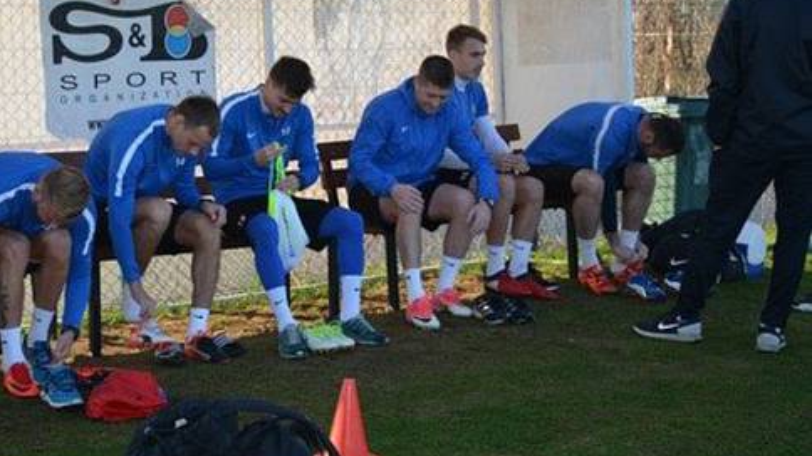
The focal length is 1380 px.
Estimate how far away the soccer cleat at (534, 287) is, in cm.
803.1
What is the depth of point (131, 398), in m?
5.496
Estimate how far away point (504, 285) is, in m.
7.980
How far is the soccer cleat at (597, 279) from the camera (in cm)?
823.4
